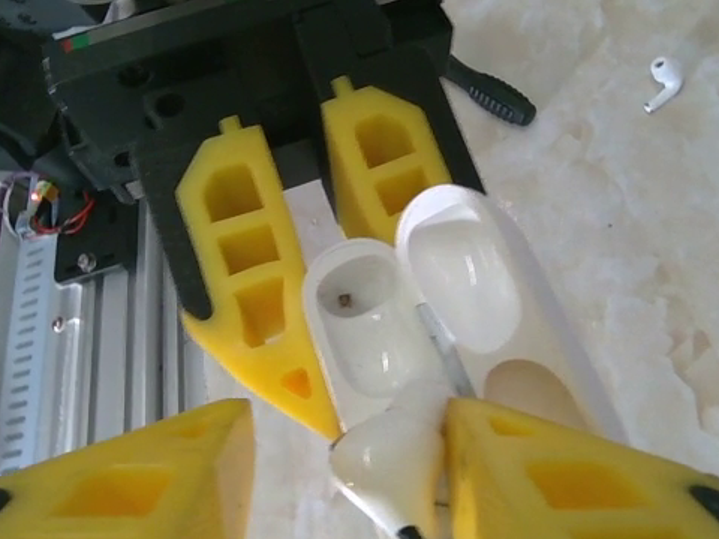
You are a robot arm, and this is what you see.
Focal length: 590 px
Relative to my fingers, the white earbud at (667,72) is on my right.
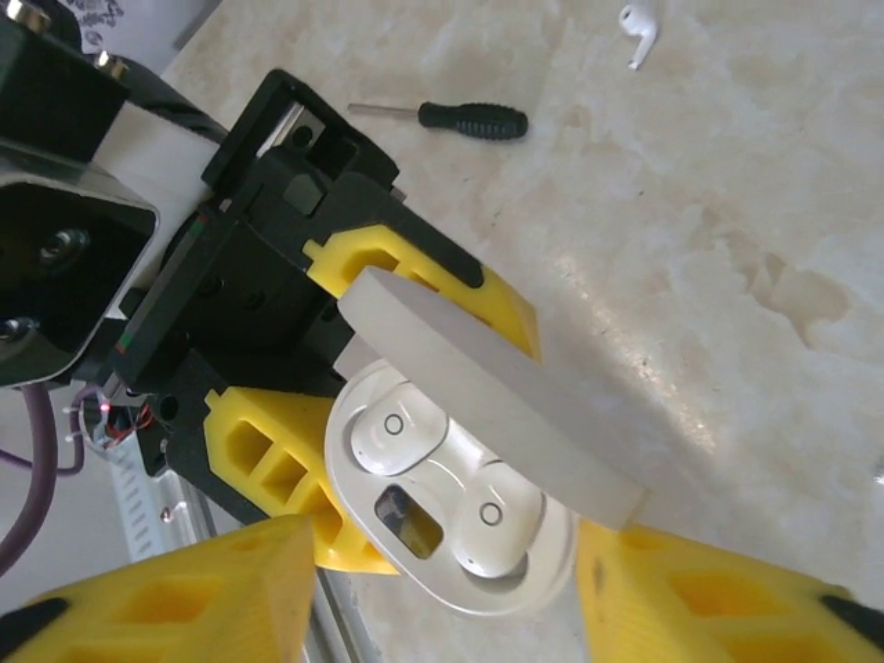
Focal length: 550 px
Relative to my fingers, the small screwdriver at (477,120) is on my right.
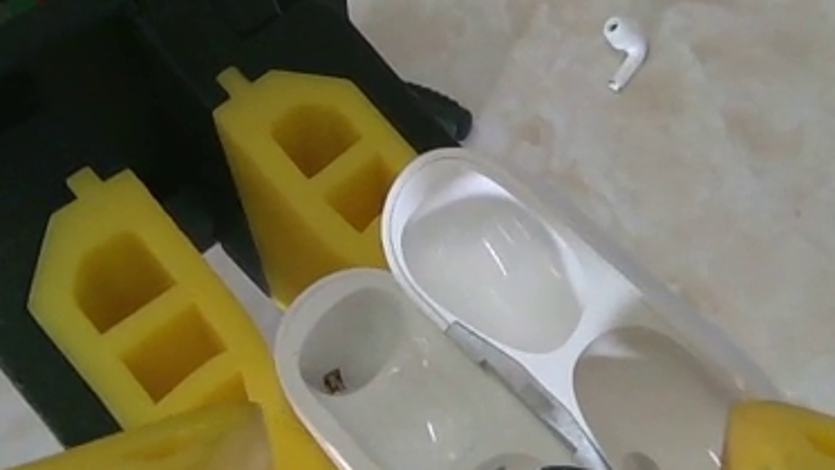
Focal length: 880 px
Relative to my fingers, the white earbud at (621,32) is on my right.
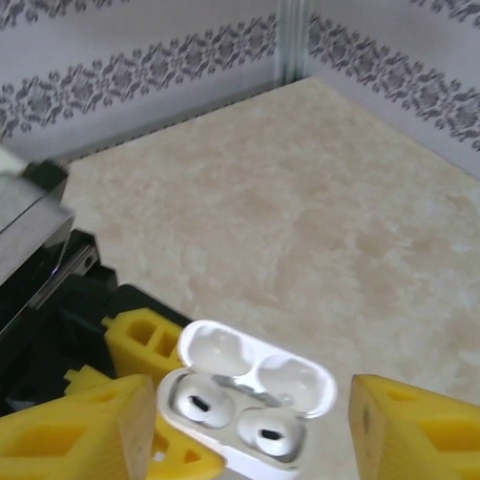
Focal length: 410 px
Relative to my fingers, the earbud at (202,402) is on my left.
